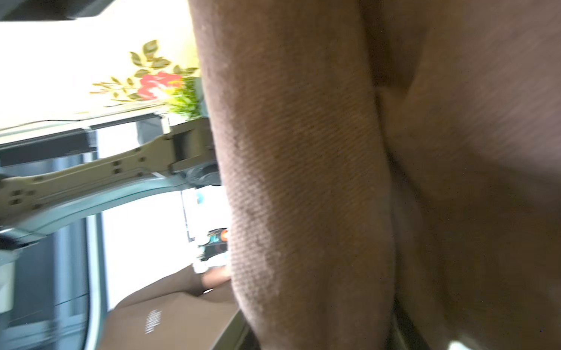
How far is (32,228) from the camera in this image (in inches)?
13.98

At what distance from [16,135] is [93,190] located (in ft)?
1.725

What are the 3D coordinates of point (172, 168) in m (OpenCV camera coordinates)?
(-0.140, -0.009, 0.353)

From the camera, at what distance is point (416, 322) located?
8.1cm

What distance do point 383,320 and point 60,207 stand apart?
0.409m

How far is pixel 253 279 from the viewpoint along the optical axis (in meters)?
0.072

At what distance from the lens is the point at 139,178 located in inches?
13.90

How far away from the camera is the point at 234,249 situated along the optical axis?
76mm

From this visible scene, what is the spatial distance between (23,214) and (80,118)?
0.422 metres

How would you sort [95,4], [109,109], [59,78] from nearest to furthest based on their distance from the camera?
[95,4], [59,78], [109,109]

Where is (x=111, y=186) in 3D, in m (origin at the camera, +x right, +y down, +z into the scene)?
(-0.215, 0.012, 0.353)

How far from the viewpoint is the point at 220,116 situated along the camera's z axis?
2.81 inches

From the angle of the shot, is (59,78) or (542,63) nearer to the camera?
(542,63)

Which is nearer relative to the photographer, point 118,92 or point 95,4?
point 95,4

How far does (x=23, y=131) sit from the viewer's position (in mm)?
679

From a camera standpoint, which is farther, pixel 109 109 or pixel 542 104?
pixel 109 109

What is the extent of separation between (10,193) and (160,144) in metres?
0.177

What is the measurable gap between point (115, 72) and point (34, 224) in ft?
1.119

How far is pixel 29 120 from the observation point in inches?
25.57

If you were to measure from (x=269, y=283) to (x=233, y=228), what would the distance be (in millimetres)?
17

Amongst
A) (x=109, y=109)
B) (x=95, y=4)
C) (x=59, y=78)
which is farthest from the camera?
(x=109, y=109)

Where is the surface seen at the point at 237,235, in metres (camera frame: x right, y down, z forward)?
(-0.012, 0.016, 0.074)

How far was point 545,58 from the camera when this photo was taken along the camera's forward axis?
40 millimetres
